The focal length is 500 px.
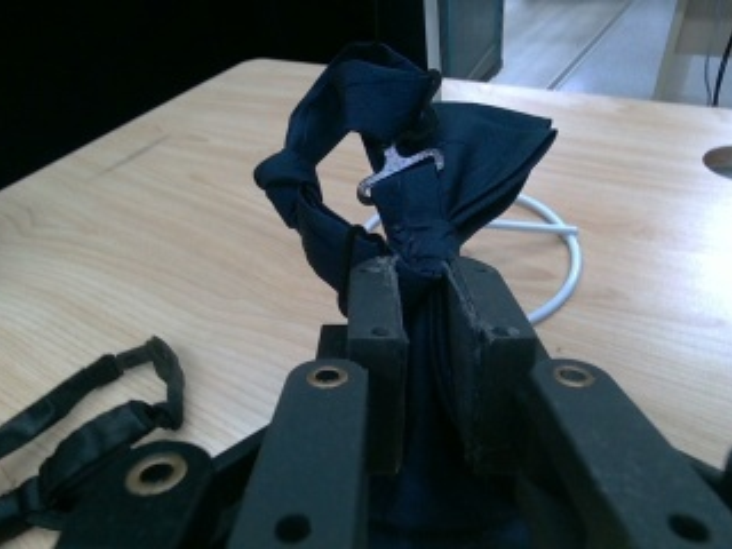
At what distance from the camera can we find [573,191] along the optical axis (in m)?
0.333

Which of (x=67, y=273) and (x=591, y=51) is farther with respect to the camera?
(x=591, y=51)

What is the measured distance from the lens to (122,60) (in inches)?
44.69

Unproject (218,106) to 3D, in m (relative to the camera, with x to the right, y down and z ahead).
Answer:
(-0.157, -0.180, 0.535)

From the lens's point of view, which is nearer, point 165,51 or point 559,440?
point 559,440

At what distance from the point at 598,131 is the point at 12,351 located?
0.431m

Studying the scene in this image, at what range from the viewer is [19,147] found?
0.996 m

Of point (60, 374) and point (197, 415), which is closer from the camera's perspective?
point (197, 415)

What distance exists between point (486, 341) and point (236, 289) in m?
0.251

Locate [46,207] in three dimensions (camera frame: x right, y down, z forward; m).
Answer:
(-0.267, -0.057, 0.421)

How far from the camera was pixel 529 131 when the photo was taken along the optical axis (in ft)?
0.381

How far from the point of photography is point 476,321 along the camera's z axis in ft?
0.261

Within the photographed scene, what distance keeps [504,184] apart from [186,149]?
0.414 meters

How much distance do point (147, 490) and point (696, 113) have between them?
467 millimetres

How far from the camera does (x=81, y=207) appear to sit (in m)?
0.412

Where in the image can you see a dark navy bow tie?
(412, 147)

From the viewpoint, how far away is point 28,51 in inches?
38.18

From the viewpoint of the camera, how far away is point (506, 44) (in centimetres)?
240.9
